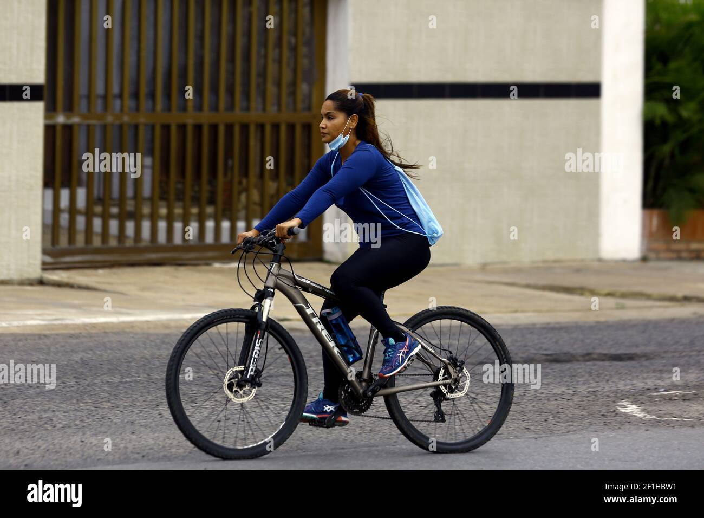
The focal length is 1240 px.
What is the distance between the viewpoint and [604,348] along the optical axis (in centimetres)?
958

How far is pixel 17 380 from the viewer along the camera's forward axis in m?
7.79

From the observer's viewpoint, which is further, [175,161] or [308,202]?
[175,161]

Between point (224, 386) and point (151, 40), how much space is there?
8.63 metres

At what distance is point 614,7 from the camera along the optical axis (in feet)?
50.8

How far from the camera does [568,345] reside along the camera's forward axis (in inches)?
380

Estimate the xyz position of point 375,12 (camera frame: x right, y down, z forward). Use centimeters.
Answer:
(27, -290, 1455)

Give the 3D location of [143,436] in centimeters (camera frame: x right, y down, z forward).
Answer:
(-108, 92, 641)

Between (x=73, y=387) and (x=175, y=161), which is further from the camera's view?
(x=175, y=161)

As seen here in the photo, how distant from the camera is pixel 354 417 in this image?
22.7 feet

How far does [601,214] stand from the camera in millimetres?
15531

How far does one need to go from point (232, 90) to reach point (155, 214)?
172 centimetres

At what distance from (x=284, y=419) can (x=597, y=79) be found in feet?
34.6

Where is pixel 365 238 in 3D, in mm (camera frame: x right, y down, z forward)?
(69, -103, 6137)

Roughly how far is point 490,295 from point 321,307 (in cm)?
654

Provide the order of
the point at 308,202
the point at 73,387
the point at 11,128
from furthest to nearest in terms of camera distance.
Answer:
the point at 11,128, the point at 73,387, the point at 308,202

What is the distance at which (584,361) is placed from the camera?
8.97 metres

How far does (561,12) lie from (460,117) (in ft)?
6.20

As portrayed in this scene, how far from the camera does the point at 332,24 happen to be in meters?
14.8

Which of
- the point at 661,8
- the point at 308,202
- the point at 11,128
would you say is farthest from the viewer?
the point at 661,8

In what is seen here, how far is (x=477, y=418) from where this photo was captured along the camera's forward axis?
20.7 ft

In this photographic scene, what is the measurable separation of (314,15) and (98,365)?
24.5ft

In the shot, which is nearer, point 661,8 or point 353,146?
point 353,146
